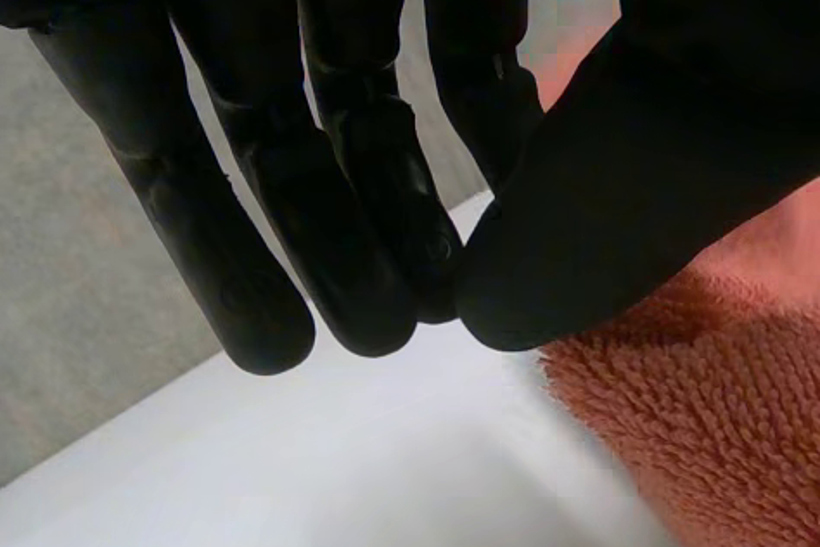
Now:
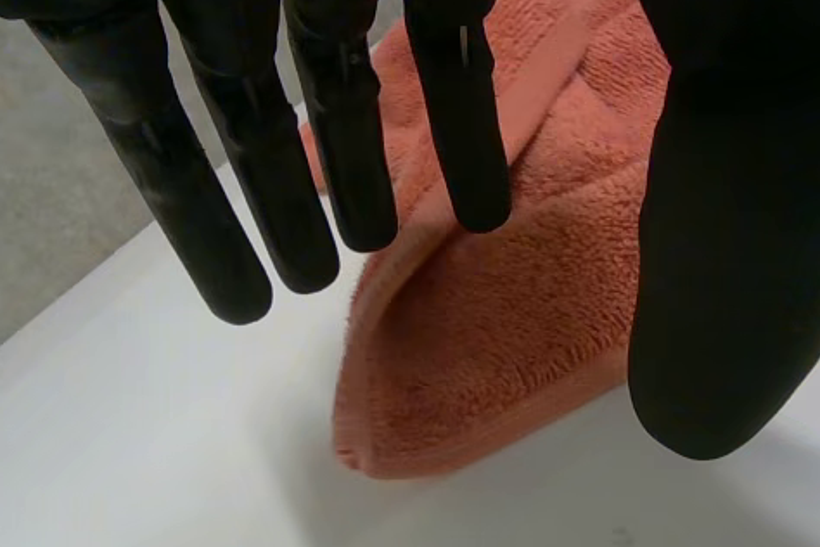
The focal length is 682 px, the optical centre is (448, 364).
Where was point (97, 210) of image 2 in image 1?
[179, 334]
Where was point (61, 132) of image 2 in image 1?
[160, 265]
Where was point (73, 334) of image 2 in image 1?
[132, 466]
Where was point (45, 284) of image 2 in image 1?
[122, 393]
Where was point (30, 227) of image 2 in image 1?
[118, 343]
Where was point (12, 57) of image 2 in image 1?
[131, 202]
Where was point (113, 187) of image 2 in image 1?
[196, 315]
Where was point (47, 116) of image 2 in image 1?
[151, 252]
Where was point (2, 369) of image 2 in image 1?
[68, 477]
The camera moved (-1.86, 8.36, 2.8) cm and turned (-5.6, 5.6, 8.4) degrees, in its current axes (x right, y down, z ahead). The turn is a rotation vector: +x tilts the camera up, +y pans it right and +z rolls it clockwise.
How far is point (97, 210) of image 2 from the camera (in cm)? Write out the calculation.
Match in image 1: (179, 334)
Lens distortion: small
With the camera's turn undone = (179, 334) rotated by (5.6, -5.6, -8.4) degrees = (90, 311)
Disparity in y = 311 - 210 = 101 px
Pixels from centre = 311 - 364 = -53 px
Depth = (focal length * move down - pixels from centre * move ahead) / disparity = (682 * 8.36 - (-53) * 2.8) / 101 = (5701.52 - (-148.4)) / 101 = 5849.92 / 101 = 57.9 cm
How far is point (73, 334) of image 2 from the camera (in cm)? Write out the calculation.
Match in image 1: (132, 466)
Lens distortion: small
With the camera's turn undone = (132, 466) rotated by (5.6, -5.6, -8.4) degrees = (67, 454)
Disparity in y = 454 - 334 = 120 px
Pixels from centre = 454 - 364 = 90 px
Depth = (focal length * move down - pixels from centre * move ahead) / disparity = (682 * 8.36 - 90 * 2.8) / 120 = (5701.52 - 252) / 120 = 5449.52 / 120 = 45.4 cm
